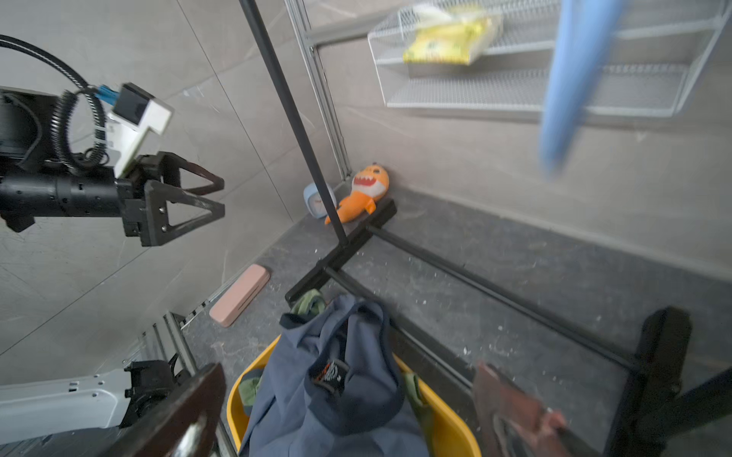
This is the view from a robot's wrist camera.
How long is the orange shark toy located at (370, 186) from one end to the other? Measure in mm. Digits only.
186
Measured side to side, is the orange shark toy located at (370, 186) larger than 39 mm? Reply YES or NO.
YES.
What's the camera's distance to the yellow bin located at (453, 440)? Measure in mm. Digits only.
344
